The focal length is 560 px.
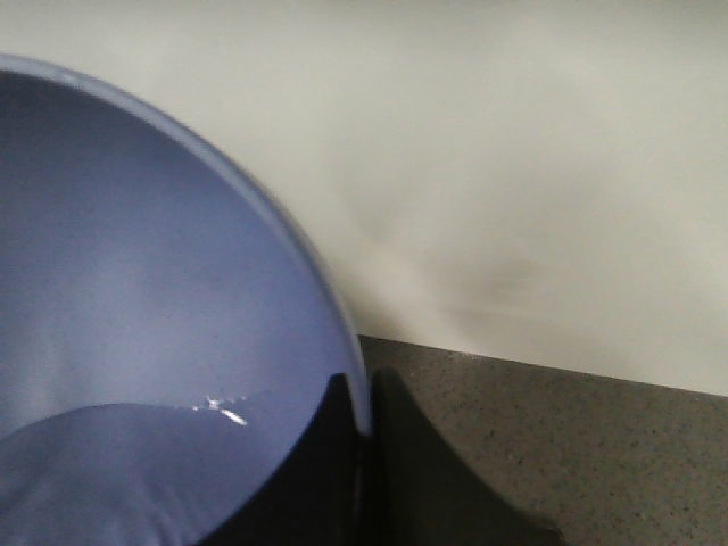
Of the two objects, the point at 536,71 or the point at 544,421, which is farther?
the point at 544,421

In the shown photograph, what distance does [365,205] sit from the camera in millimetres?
325

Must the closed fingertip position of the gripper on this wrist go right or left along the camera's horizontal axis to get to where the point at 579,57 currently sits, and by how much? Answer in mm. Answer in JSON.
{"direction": "right", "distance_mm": 91}

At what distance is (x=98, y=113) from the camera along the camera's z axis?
0.403 feet

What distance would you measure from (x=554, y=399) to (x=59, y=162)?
329 mm

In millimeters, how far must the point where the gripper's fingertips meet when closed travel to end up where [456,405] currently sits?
271

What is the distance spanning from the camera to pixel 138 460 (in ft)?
0.487

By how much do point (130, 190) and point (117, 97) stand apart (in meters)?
0.022

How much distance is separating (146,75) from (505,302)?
0.815 ft

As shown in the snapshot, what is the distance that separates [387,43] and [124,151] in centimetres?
15.9

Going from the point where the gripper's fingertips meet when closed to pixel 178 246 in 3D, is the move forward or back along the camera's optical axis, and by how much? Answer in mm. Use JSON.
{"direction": "forward", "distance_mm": 20}

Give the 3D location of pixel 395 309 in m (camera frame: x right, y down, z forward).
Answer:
(0.019, 0.034, 0.390)

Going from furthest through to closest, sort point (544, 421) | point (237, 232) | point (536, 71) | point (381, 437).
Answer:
point (544, 421)
point (536, 71)
point (237, 232)
point (381, 437)

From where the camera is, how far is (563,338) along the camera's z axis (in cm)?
37.9

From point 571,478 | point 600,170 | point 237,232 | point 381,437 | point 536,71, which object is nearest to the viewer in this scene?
point 381,437

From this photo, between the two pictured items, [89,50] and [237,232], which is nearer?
[237,232]

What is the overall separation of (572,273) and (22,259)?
0.283m

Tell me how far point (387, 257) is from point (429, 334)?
8.0 cm

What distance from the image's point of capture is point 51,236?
0.140 m

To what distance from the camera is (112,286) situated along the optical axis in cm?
14.5

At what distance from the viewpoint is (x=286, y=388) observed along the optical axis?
13.7cm

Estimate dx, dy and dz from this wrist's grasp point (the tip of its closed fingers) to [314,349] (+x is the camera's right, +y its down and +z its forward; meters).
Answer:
(-0.013, -0.011, 0.014)

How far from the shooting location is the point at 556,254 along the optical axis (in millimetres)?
324

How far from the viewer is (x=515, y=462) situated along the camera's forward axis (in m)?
0.344

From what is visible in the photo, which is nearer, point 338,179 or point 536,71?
point 536,71

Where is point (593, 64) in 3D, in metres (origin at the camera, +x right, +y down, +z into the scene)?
(0.098, -0.086, 0.244)

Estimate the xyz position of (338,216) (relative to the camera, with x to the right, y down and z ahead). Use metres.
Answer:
(-0.018, -0.027, 0.336)
